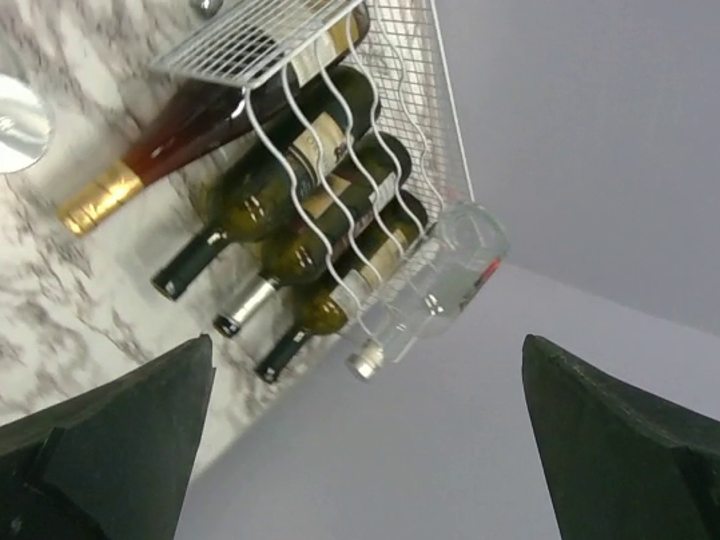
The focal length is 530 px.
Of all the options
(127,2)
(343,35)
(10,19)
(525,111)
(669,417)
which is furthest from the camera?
(525,111)

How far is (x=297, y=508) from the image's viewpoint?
62.8 cm

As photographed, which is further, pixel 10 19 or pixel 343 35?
pixel 343 35

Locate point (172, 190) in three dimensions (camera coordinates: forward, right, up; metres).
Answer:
(0.499, -0.174, 0.074)

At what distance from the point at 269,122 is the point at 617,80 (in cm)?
39.3

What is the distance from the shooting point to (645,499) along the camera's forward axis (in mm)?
75

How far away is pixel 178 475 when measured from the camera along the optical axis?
0.402 feet

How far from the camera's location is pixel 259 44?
16.82 inches

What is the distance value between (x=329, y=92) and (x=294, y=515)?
0.481 m

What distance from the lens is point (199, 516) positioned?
646mm

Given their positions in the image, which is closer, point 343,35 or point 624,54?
point 343,35

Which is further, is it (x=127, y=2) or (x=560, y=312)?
(x=560, y=312)

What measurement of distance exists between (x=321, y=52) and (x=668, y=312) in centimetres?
58.8

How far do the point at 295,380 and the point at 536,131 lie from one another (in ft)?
1.540

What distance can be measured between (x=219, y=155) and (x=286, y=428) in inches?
15.09

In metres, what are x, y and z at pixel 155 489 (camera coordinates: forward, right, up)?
(0.112, -0.043, -0.047)

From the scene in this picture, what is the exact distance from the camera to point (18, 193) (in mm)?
406

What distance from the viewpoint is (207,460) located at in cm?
64.7

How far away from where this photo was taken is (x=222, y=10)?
0.475 meters

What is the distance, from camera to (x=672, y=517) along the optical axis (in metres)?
0.068

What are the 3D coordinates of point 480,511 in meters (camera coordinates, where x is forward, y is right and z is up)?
(0.582, 0.137, -0.275)

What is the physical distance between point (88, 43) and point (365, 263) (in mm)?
349

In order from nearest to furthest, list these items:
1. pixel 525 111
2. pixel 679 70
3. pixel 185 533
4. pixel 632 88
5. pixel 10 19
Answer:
pixel 10 19, pixel 679 70, pixel 632 88, pixel 185 533, pixel 525 111
